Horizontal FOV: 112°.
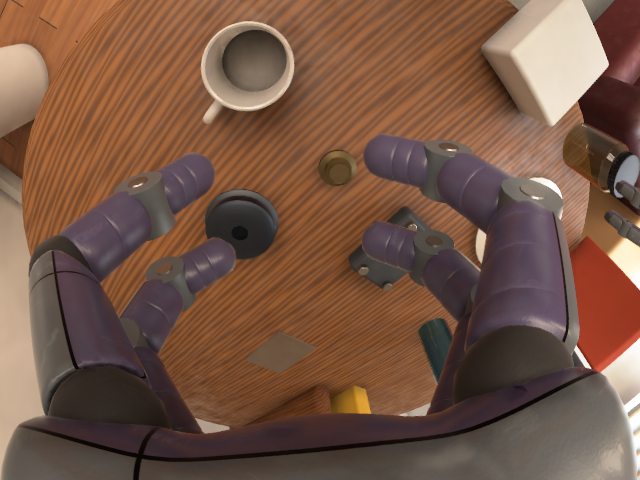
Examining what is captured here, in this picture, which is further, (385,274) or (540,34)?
(385,274)

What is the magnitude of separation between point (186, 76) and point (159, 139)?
93 millimetres

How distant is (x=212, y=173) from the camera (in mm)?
126

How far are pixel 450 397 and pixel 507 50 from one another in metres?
0.394

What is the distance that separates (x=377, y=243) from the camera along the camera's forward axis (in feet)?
0.489

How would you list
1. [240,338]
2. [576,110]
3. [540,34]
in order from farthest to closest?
[240,338]
[576,110]
[540,34]

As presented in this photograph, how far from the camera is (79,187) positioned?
400 mm

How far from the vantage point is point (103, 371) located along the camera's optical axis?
43 mm

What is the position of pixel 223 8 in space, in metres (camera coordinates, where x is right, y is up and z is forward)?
(-0.112, 0.268, 0.300)

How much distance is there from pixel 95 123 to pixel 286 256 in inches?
13.93

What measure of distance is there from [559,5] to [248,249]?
546 mm

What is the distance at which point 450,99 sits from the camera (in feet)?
1.287

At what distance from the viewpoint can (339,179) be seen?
429 mm

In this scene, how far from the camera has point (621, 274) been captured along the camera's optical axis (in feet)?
1.555

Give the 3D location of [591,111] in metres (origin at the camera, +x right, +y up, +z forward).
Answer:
(0.807, 0.382, 0.680)

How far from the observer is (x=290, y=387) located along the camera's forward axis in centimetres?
75.7

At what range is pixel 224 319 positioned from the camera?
0.588 metres

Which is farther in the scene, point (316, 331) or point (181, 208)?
point (316, 331)

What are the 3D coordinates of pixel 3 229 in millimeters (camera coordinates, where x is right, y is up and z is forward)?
(-1401, 46, 961)

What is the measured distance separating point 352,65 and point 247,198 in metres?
0.221

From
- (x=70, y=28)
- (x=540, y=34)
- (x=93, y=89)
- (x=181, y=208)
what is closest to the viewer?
(x=181, y=208)

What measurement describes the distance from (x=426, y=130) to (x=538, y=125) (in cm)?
20.6

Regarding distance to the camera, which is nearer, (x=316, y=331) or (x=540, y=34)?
(x=540, y=34)
